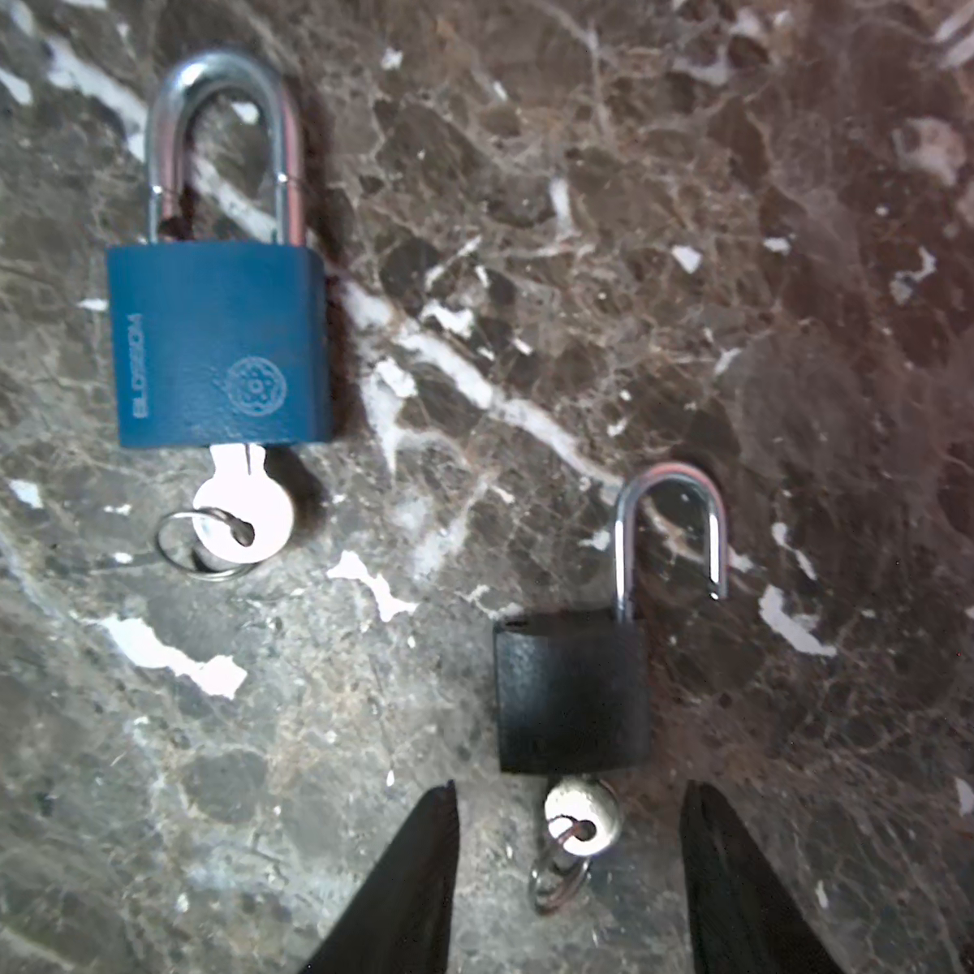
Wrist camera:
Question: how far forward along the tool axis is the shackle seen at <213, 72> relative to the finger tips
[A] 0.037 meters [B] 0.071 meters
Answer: B

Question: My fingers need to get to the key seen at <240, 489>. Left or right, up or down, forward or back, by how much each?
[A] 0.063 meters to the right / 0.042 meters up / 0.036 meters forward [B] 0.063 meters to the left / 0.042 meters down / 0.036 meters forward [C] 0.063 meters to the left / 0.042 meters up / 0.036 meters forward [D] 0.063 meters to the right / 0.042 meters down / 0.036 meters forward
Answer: C

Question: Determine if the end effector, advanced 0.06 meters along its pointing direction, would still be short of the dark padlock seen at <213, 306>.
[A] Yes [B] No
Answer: B

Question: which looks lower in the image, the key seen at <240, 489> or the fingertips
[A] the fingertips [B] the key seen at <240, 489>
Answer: A

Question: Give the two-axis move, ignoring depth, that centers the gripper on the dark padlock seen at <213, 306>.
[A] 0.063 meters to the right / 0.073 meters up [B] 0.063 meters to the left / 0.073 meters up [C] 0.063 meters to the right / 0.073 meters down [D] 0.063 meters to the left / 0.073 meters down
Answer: B

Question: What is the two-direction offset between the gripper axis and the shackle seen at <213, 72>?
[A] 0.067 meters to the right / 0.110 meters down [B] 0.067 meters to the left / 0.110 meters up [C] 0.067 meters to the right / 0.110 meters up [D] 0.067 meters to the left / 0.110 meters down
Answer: B

